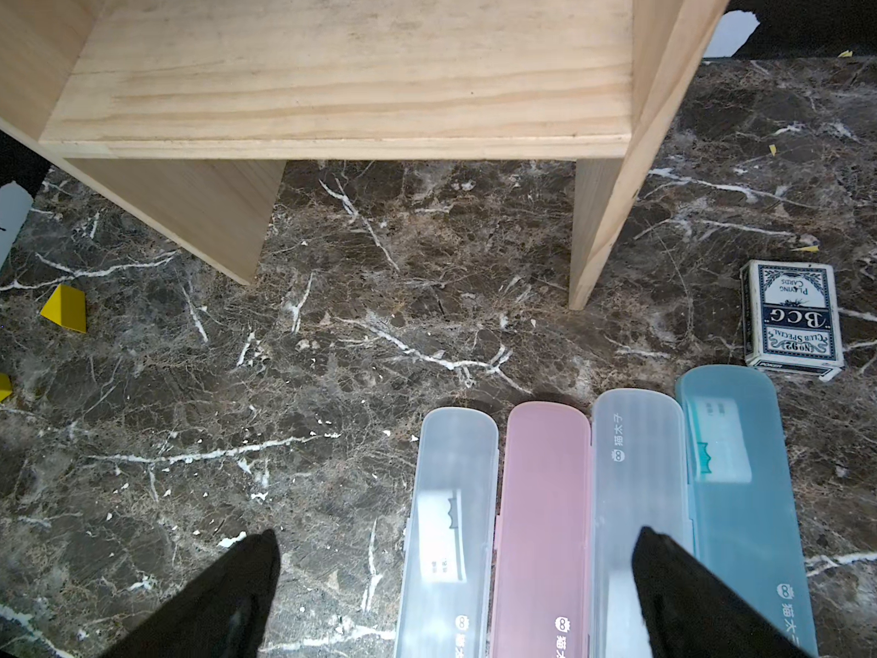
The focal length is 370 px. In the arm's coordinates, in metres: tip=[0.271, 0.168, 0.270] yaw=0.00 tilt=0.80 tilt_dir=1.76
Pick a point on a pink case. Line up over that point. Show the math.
Pink case: pixel (541, 599)
Spot straight below the gripper: (504, 493)
Error right in the picture ≈ 0.028 m
Error up in the picture ≈ -0.076 m
Picture right, in the arm's axes = (cos(yaw), sin(yaw)) = (cos(0.00), sin(0.00)) = (1.000, 0.000)
Picture up, in the arm's axes = (-sin(yaw), cos(yaw)) = (0.000, 1.000)
Move = error right · picture right + error up · picture up = 0.028 · (1.000, 0.000) + (-0.076) · (0.000, 1.000) = (0.028, -0.076) m
Target = tip + move = (0.271, 0.168) + (0.028, -0.076) = (0.299, 0.092) m
Length of the move = √(0.028² + (-0.076)²) = 0.081 m
Lined up to begin with (within 0.02 m)? 0.081 ≥ 0.02, so no
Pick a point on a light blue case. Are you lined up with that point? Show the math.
Light blue case: pixel (742, 505)
Spot straight below the gripper: (504, 493)
Error right in the picture ≈ 0.190 m
Error up in the picture ≈ -0.005 m
Picture right, in the arm's axes = (cos(yaw), sin(yaw)) = (cos(0.00), sin(0.00)) = (1.000, 0.000)
Picture up, in the arm's axes = (-sin(yaw), cos(yaw)) = (0.000, 1.000)
Move = error right · picture right + error up · picture up = 0.190 · (1.000, 0.000) + (-0.005) · (0.000, 1.000) = (0.190, -0.005) m
Target = tip + move = (0.271, 0.168) + (0.190, -0.005) = (0.461, 0.163) m
Length of the move = √(0.190² + (-0.005)²) = 0.190 m
Lined up (within 0.02 m)? 0.190 ≥ 0.02, so no
